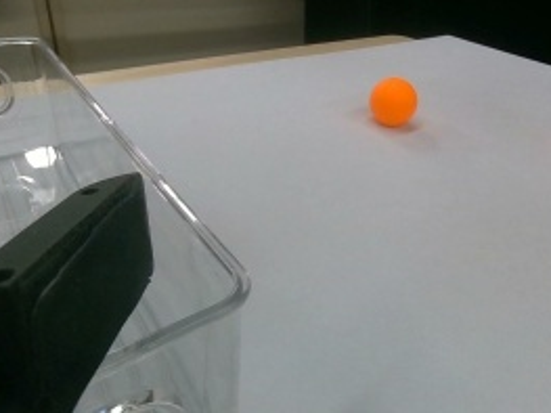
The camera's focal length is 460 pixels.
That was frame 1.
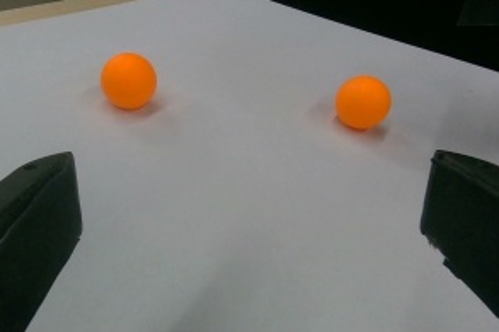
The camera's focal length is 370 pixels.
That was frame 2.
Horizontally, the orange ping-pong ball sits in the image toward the left.
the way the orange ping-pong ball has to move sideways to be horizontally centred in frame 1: left.
